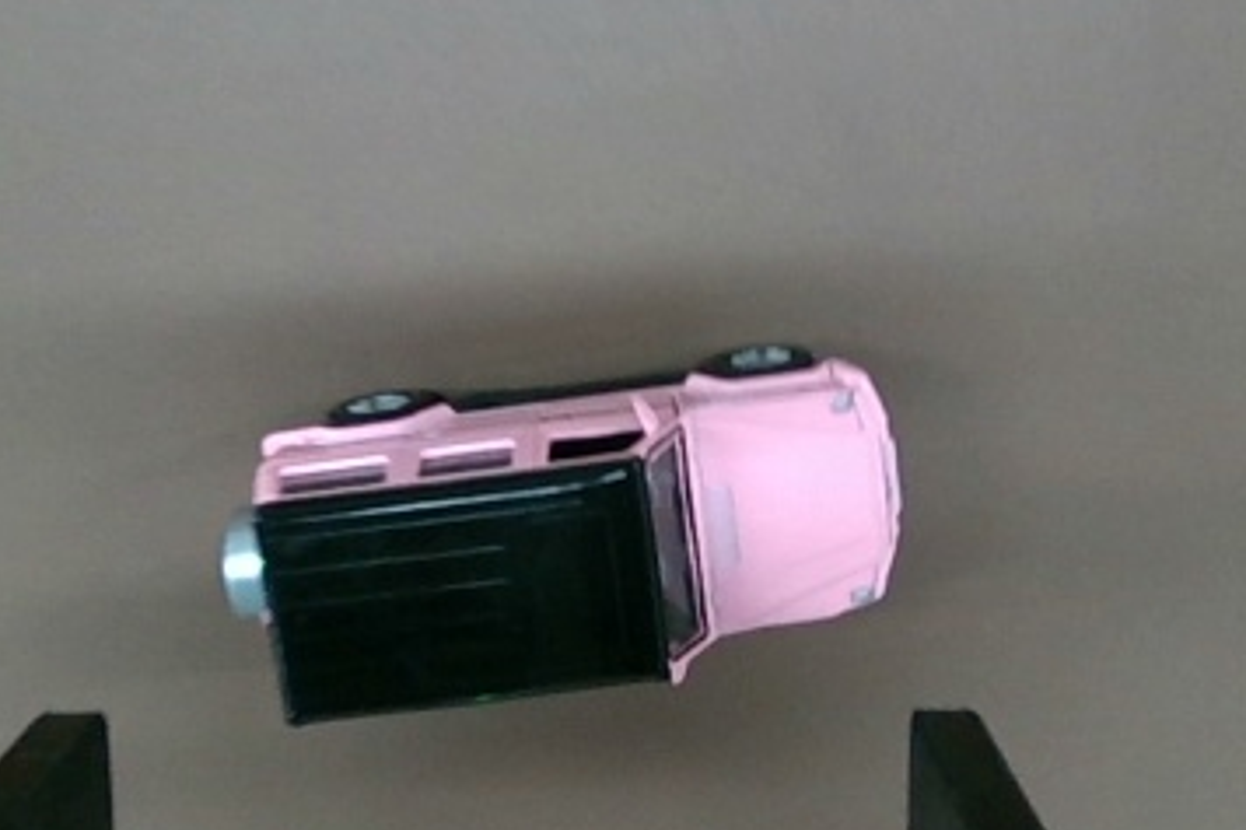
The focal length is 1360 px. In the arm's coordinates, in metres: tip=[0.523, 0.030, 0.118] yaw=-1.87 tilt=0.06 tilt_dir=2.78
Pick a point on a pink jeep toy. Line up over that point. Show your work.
Pink jeep toy: pixel (474, 548)
Where the gripper would land: (543, 503)
Gap right in the image ≈ -0.013 m
Gap up in the image ≈ -0.007 m
Image right, in the arm's axes = (cos(yaw), sin(yaw)) = (cos(-1.87), sin(-1.87)) = (-0.295, -0.956)
Image up, in the arm's axes = (-sin(yaw), cos(yaw)) = (0.956, -0.295)
Move = gap right × image right + gap up × image up = -0.013 × (-0.295, -0.956) + (-0.007) × (0.956, -0.295) = (-0.003, 0.014) m
Target = tip + move = (0.523, 0.030) + (-0.003, 0.014) = (0.520, 0.044) m
Length of the move = √((-0.003)² + 0.014²) = 0.014 m
Lined up already (within 0.02 m)? 0.014 < 0.02, so yes
